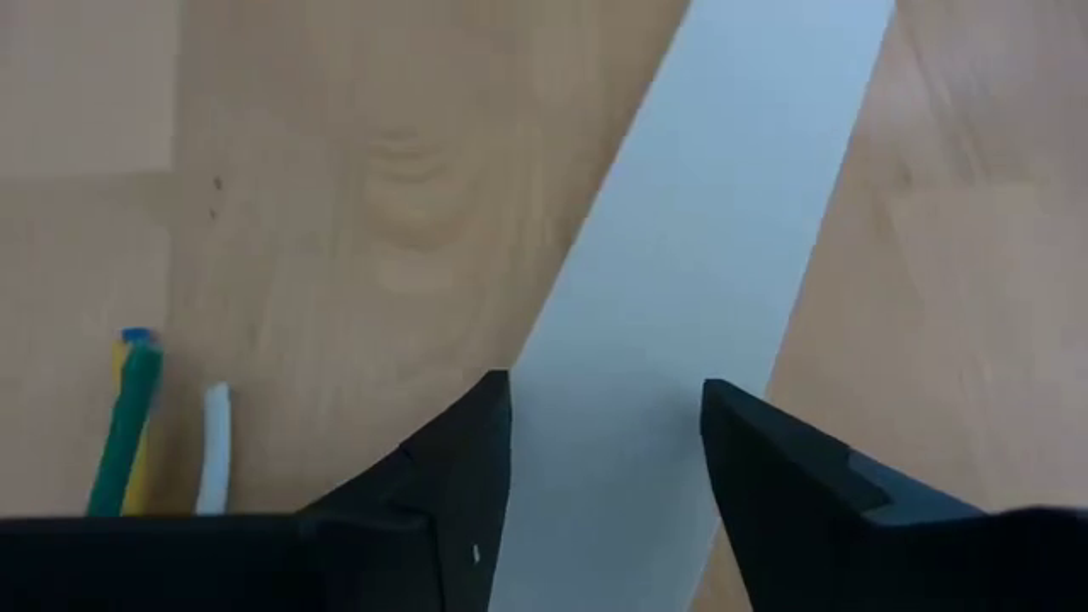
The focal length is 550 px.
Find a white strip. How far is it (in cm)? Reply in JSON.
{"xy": [674, 294], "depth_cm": 12.0}
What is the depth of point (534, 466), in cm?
10.9
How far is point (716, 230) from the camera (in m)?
0.124
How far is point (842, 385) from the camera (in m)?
0.118
